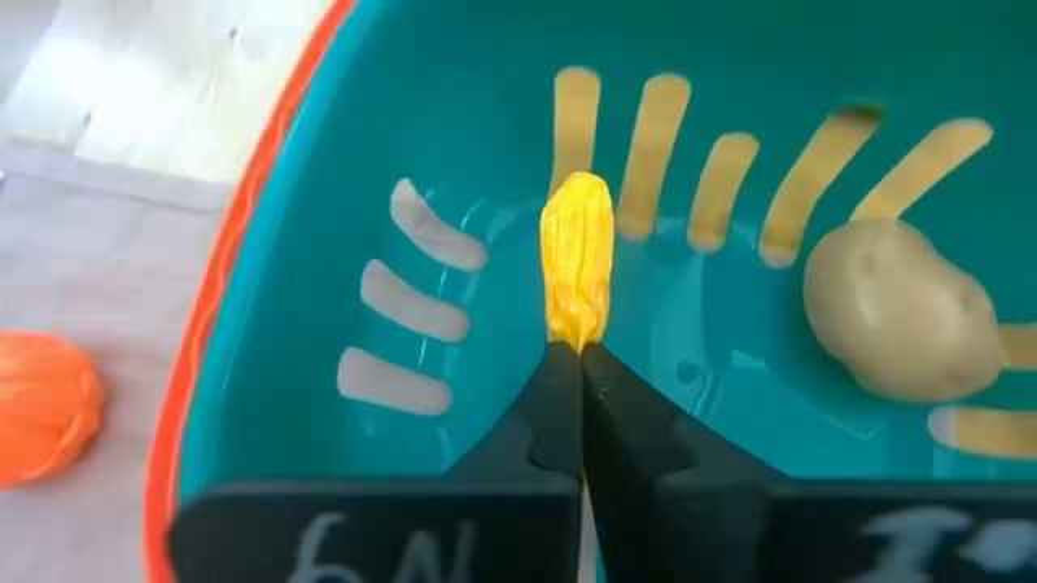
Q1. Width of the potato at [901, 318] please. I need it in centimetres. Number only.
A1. 4.1

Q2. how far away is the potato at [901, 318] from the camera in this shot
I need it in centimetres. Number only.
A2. 15.5

